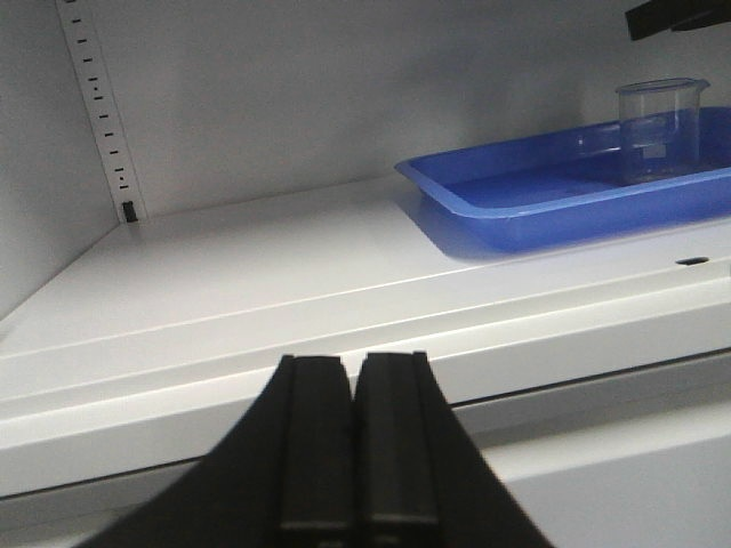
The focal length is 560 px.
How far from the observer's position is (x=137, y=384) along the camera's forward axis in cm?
26.6

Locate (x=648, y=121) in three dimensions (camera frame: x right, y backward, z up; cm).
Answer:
(22.9, -44.2, 9.9)

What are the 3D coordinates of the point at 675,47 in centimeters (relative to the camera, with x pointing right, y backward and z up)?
(38.7, -68.2, 24.2)

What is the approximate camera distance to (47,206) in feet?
1.582

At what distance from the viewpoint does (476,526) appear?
0.067m

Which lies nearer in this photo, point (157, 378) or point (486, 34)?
point (157, 378)

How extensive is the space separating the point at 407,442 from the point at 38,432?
0.220 meters

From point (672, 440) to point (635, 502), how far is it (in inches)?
1.40

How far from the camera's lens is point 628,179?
46.6 cm

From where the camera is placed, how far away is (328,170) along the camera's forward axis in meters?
0.671

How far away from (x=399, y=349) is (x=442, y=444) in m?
0.174

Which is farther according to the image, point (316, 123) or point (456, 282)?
point (316, 123)

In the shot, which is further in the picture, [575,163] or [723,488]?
[575,163]

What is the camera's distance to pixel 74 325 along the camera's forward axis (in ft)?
1.152

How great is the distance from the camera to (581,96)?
0.684 meters

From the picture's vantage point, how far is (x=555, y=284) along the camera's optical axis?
294mm

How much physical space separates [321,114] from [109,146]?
239 millimetres
